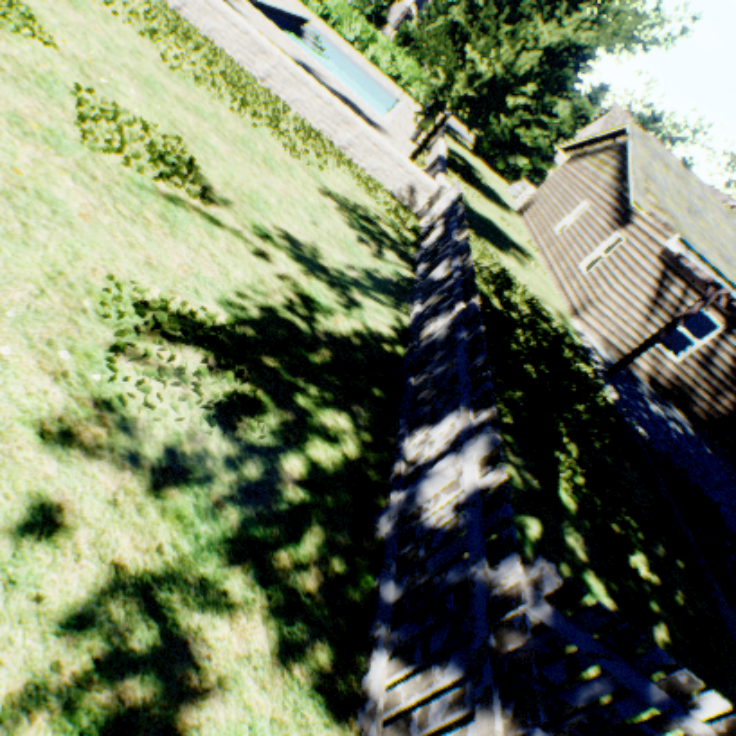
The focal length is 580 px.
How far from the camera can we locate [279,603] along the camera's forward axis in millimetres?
3590

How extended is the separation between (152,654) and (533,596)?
81.7 inches

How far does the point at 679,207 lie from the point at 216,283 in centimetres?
2029

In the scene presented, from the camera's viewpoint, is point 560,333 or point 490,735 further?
point 560,333

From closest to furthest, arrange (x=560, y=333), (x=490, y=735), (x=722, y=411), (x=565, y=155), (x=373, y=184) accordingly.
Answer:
(x=490, y=735) → (x=373, y=184) → (x=560, y=333) → (x=722, y=411) → (x=565, y=155)

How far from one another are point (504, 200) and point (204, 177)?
2714cm

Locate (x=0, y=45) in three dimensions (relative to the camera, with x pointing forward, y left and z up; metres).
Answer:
(5.94, 4.21, 3.71)

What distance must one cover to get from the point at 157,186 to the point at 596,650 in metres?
5.83

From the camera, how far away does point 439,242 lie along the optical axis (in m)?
10.5

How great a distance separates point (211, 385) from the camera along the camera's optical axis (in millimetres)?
4520

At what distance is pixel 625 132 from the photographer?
82.5 ft

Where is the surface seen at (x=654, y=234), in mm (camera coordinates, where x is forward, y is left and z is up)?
(17821, -8136, 3937)

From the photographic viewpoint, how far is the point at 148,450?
364 cm

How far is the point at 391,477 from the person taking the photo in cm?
523

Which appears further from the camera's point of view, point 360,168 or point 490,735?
point 360,168

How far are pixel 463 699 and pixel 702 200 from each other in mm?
25616

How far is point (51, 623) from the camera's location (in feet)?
8.43

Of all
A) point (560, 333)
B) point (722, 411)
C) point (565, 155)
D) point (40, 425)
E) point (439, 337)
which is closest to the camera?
point (40, 425)

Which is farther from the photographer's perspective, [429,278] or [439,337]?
[429,278]

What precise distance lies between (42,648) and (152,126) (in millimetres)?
6552

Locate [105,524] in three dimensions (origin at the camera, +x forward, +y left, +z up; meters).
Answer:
(3.08, 1.47, -0.87)

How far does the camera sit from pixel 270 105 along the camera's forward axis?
40.8 feet

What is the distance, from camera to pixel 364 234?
10251 millimetres
